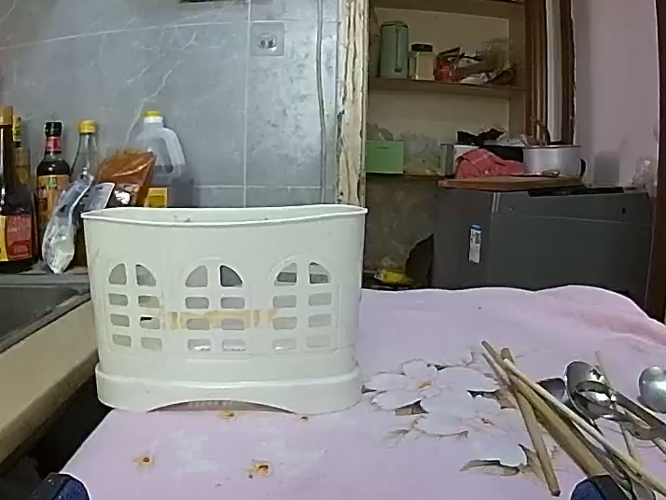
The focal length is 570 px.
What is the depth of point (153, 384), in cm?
35.4
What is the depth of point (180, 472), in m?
0.280
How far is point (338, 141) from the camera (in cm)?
94.4
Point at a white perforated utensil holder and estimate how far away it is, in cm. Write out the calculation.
Position in the image: (209, 303)
Endpoints: (94, 313), (357, 308)
Span in pixels = √((357 - 94)² + (313 - 308)²) = 263 px
Physical span ≈ 17.1 cm
Distance from the camera = focal length · physical span / span in pixels = 570 · 17.1 / 263 = 37.1 cm
